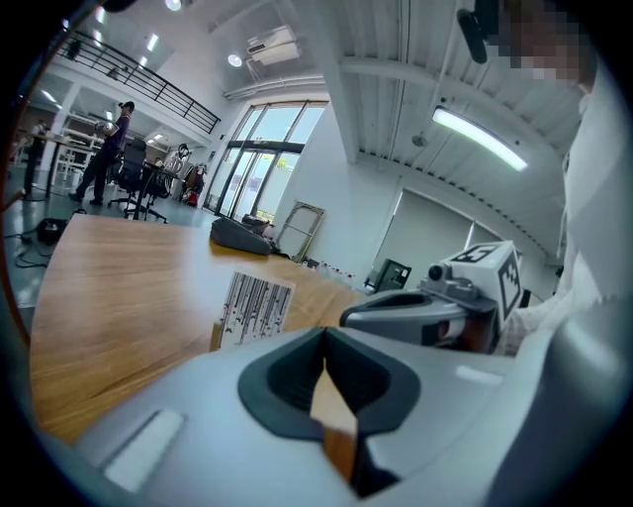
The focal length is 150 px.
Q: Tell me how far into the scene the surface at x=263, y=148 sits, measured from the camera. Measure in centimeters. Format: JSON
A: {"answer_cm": 360.5}
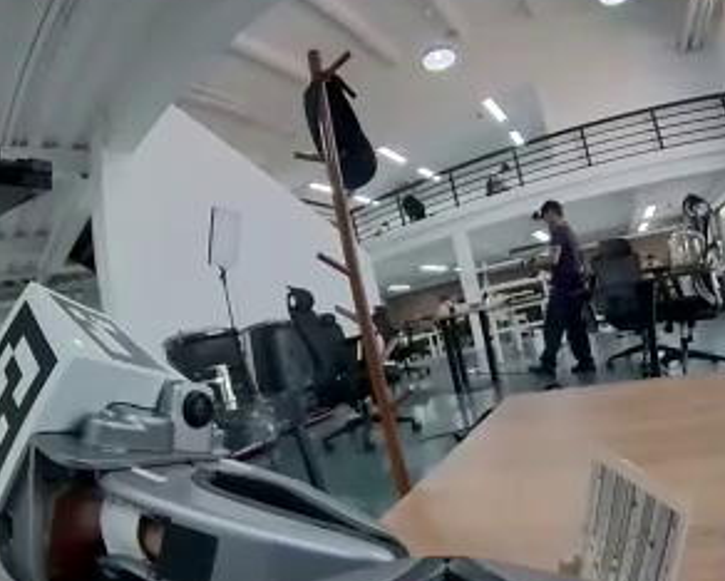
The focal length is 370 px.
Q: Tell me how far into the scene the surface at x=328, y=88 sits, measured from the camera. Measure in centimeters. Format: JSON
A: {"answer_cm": 94.3}
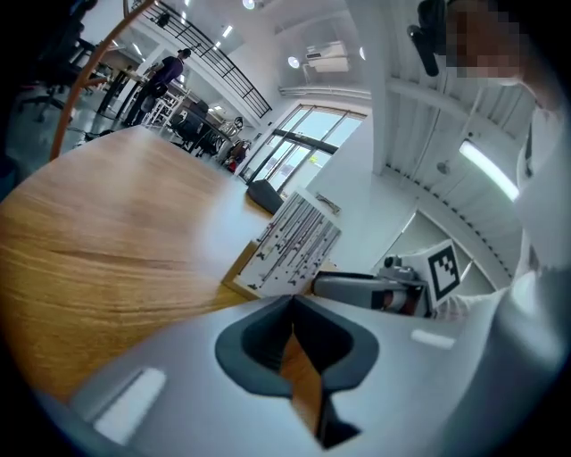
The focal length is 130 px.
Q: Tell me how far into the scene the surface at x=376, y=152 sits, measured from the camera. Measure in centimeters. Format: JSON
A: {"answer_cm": 202.2}
